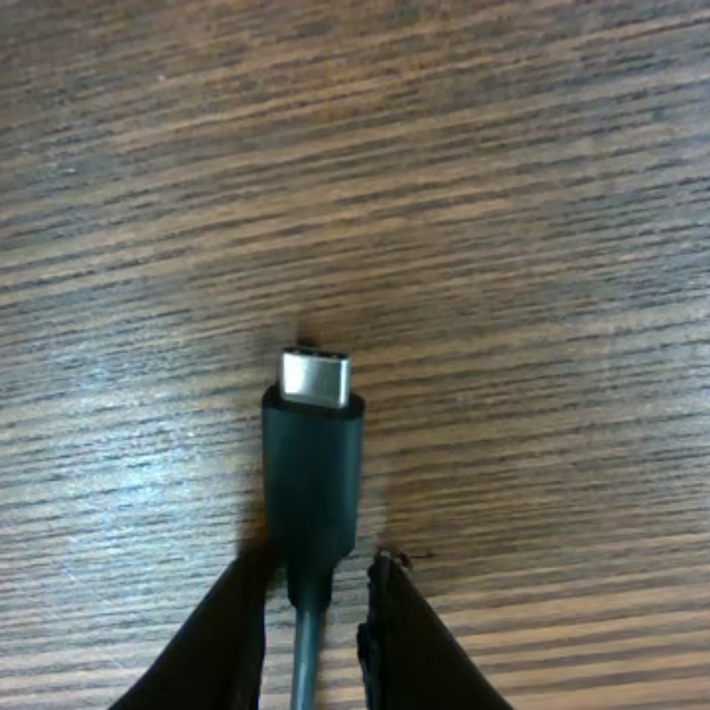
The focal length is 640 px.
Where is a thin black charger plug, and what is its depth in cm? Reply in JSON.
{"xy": [312, 411], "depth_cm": 7.7}
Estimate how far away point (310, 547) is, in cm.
8.7
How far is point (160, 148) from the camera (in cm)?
6.7
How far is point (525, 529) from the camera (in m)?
0.089
